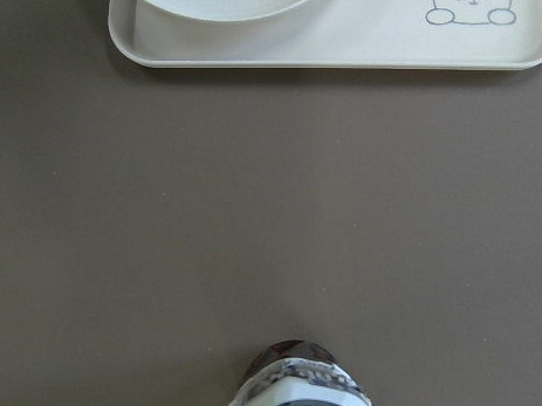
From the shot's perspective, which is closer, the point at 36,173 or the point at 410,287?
the point at 410,287

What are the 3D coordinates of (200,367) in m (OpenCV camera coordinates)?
(-0.045, 0.105, 0.343)

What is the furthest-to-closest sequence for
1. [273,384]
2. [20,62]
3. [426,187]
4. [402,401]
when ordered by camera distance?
1. [20,62]
2. [426,187]
3. [402,401]
4. [273,384]

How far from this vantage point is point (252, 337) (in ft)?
1.130

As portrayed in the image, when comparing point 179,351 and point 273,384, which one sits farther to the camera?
point 179,351

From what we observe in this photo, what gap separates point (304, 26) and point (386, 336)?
215mm

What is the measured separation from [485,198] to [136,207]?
9.05 inches

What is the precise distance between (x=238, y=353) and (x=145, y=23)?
235 millimetres

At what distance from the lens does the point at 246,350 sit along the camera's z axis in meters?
0.343

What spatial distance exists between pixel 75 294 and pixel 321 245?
0.164 meters

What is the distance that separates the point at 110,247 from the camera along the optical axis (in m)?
0.359

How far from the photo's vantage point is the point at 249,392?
195 millimetres

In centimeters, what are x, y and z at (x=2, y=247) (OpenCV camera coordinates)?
(-18.0, 3.0, 36.2)

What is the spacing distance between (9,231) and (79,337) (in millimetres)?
87

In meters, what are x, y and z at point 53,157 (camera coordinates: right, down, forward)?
(-0.149, -0.031, 0.371)

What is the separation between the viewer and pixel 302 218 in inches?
14.02

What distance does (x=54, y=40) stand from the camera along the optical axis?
15.19 inches

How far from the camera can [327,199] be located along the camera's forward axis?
1.173 ft

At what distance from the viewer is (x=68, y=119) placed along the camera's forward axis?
14.78 inches

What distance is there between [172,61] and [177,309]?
0.544ft

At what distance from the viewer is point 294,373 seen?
7.11 inches

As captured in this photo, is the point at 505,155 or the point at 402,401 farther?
the point at 505,155

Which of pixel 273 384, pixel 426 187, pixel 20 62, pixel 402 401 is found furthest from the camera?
pixel 20 62
